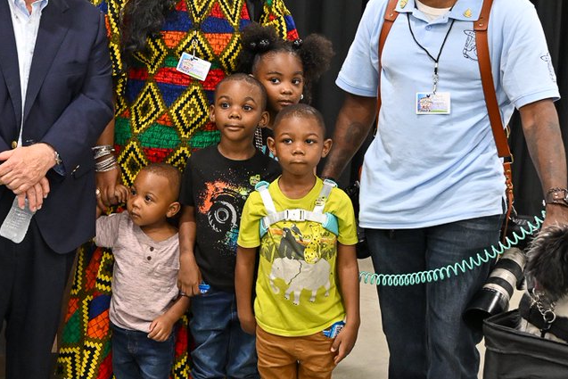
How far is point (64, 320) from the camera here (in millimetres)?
3401

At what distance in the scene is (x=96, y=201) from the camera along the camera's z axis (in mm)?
3219

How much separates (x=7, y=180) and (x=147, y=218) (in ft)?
1.52

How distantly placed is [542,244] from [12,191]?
1.49 m

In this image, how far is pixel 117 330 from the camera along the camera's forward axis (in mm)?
3266

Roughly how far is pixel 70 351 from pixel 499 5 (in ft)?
5.72

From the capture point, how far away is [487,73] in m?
2.72

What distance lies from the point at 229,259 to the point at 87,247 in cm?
55

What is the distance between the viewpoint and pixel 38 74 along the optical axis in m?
2.95

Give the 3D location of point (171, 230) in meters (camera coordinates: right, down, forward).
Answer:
(-0.35, 0.13, 3.22)

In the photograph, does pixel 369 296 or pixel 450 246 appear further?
pixel 369 296

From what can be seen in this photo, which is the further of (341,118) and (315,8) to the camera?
(315,8)

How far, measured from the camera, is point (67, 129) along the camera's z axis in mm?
2932

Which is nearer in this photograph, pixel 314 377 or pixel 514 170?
pixel 314 377

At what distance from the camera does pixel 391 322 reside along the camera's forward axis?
10.0ft

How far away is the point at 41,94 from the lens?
2952mm

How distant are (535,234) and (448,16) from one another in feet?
2.08

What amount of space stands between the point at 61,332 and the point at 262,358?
931 millimetres

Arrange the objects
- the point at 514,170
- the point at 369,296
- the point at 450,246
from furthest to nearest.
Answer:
the point at 514,170 > the point at 369,296 > the point at 450,246

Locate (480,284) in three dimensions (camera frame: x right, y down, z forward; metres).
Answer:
(0.54, 0.26, 2.85)

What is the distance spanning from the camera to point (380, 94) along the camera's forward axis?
2.92m

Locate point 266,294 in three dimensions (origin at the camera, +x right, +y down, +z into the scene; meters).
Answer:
(-0.05, 0.30, 2.93)

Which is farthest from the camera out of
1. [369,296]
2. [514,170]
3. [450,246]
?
[514,170]
